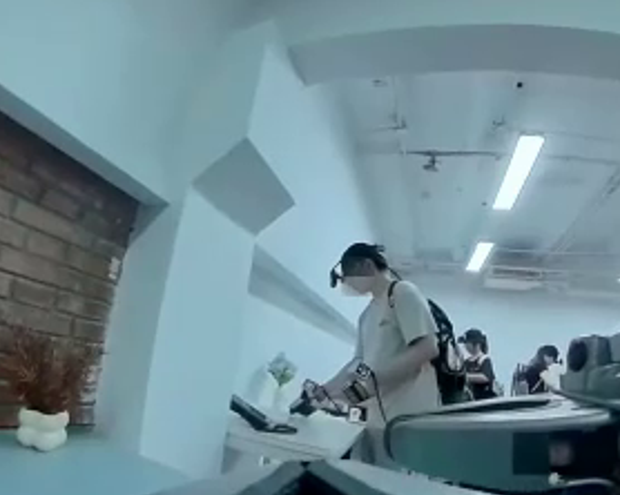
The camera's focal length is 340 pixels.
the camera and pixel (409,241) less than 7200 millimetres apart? yes
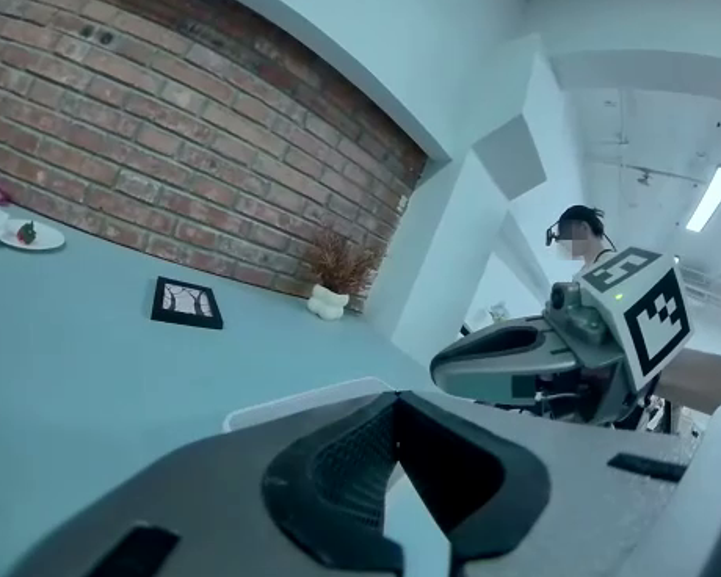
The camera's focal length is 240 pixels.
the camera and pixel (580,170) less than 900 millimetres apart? no
